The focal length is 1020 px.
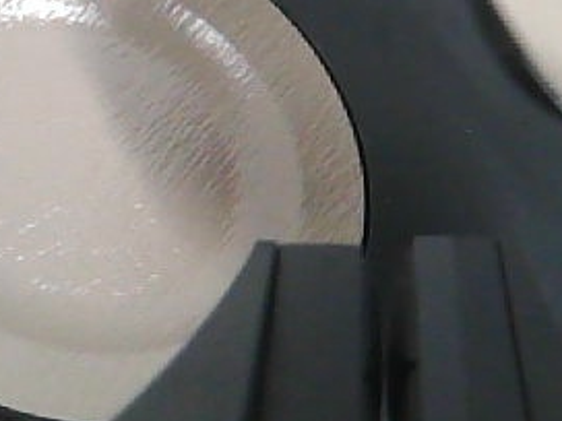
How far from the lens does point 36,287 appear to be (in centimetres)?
35.7

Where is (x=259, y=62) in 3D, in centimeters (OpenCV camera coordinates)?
(-1.0, -6.3, 44.0)

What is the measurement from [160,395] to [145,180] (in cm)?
31.2

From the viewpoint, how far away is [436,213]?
20.09 inches

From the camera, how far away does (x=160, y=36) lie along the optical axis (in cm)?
43.3

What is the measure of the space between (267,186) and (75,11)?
105 mm

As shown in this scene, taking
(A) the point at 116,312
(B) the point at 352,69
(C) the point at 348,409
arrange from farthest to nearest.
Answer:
(B) the point at 352,69, (A) the point at 116,312, (C) the point at 348,409

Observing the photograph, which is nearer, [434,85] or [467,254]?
[467,254]

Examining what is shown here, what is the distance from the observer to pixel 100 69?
0.415 metres

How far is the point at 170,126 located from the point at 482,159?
197mm

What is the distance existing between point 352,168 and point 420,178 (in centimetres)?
10.8

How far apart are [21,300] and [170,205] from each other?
7.0 centimetres

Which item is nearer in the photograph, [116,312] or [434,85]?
[116,312]

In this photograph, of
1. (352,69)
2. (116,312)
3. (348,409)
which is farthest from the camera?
(352,69)

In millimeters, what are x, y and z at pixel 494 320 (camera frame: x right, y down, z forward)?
(21, 11, 101)

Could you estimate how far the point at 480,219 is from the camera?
52.1 centimetres

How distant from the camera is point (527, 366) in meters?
0.096

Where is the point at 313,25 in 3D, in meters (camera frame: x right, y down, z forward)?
(0.016, -0.098, 0.538)

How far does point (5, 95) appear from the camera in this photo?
0.390 metres

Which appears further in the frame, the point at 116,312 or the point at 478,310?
the point at 116,312

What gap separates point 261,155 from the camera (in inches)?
16.64

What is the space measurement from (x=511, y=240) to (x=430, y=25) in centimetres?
13.9

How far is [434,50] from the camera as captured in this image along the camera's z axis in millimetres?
573
